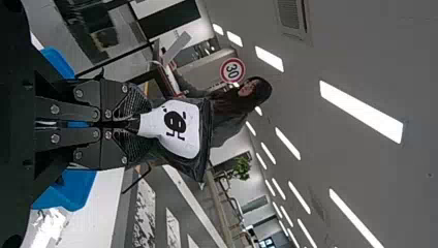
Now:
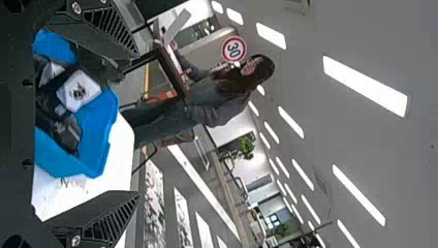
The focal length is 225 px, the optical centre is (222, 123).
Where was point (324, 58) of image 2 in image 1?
[321, 83]
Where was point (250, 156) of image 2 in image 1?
[246, 176]
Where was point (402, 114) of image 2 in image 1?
[398, 141]
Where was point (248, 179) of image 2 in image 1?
[243, 200]
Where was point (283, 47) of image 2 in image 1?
[281, 70]
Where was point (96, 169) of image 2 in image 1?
[77, 202]
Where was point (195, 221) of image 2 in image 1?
[187, 245]
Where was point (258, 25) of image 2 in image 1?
[257, 48]
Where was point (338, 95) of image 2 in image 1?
[335, 119]
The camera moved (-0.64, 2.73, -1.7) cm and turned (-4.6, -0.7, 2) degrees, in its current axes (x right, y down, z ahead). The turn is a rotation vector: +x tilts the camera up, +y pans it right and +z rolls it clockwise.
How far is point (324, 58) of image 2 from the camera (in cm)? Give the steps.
Match in image 1: (321, 83)
Lens distortion: small
Without the rotation = (321, 83) rotated by (4.6, 0.7, -2) degrees = (324, 60)
Shift in y = 60 − 58 = 2 px, too small to triangulate
Depth by eye ≈ 303.0 cm
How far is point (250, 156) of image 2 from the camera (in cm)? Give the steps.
Match in image 1: (246, 176)
Lens distortion: small
Without the rotation = (246, 176) rotated by (4.6, 0.7, -2) degrees = (250, 156)
Shift in x = 250 − 250 = 0 px, too small to triangulate
Depth by eye ≈ 854.2 cm
